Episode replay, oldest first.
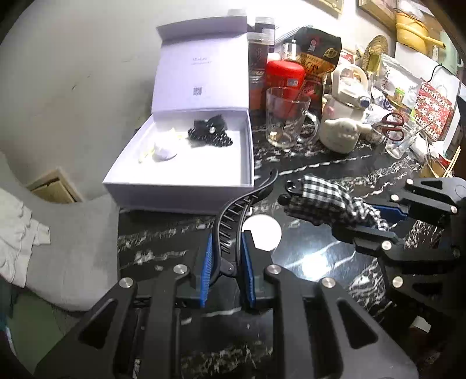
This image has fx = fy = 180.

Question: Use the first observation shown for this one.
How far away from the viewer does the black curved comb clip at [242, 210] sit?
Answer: 135 mm

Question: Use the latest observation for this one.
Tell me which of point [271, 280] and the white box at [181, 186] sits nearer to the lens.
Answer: Point [271, 280]

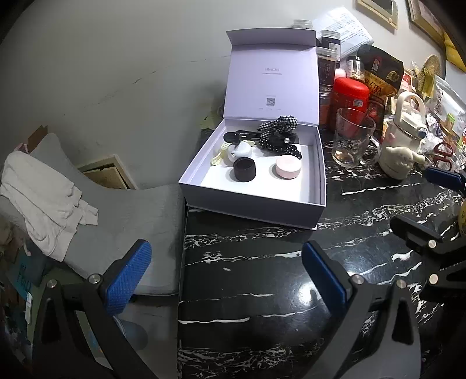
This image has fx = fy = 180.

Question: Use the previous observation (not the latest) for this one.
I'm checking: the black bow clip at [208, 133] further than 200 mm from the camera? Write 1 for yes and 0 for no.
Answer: 1

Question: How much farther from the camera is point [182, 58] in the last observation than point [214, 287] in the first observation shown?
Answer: 263 mm

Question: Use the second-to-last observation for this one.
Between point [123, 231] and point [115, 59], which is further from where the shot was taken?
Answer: Point [115, 59]

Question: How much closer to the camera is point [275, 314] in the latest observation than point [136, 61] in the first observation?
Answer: 222 mm

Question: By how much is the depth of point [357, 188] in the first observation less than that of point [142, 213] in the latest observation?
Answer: 411 mm

